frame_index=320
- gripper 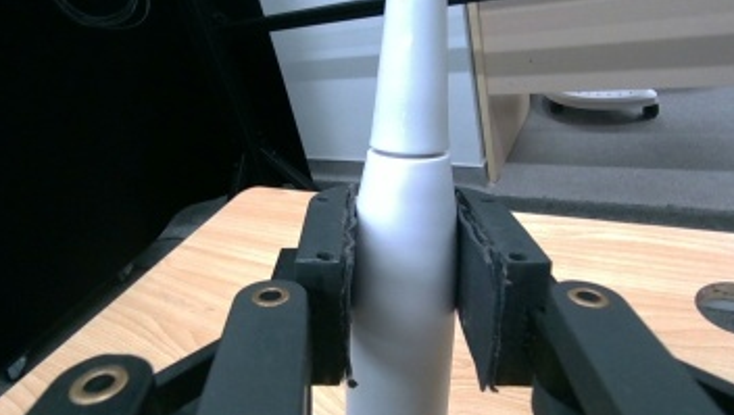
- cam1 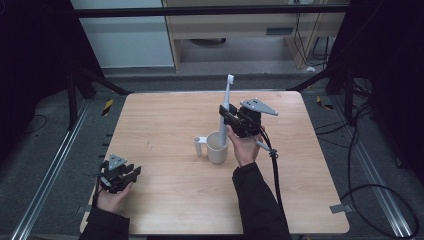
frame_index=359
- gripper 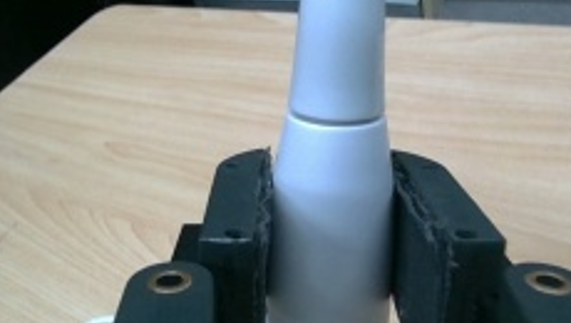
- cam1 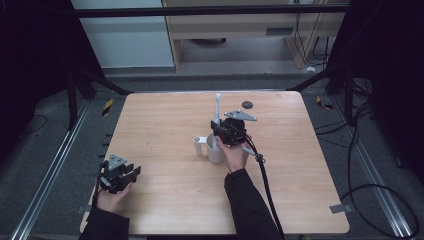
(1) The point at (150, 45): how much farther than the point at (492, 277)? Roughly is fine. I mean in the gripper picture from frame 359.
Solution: Around 0.40 m
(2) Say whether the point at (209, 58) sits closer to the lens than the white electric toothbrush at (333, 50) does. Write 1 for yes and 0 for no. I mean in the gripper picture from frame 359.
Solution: 0
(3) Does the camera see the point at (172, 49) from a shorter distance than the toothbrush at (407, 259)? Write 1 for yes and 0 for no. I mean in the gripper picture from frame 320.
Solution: 0
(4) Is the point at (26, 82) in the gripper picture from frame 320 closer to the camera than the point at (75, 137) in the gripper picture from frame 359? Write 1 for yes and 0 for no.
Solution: 0
